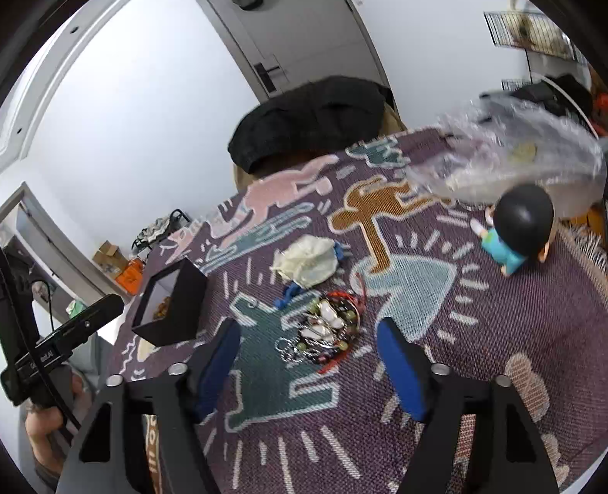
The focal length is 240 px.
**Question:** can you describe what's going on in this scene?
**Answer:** a gripper is held over a surface covered with a purple woven cloth that has colorful figures on it. a tangle of beaded jewelry, a small cream pouch, an open black box and a little toy figure are laid out on top, with a clear plastic bag off to the right. there's a grey door and white walls in the background, and a hand is visible at the lower left.

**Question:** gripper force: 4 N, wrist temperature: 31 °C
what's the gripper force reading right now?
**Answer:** 4 N

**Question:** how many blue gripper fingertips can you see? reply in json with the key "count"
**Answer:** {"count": 2}

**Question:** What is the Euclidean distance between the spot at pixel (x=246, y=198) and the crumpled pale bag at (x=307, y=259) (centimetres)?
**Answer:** 28.7

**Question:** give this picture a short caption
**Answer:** a gripper reaches over a patterned purple cloth scattered with jewelry and trinkets.

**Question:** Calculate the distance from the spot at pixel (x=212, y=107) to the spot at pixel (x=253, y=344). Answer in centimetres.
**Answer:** 166.0

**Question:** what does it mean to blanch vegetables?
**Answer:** boil them briefly, then chill in ice water

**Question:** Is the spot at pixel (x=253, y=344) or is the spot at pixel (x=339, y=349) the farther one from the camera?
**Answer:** spot at pixel (x=253, y=344)

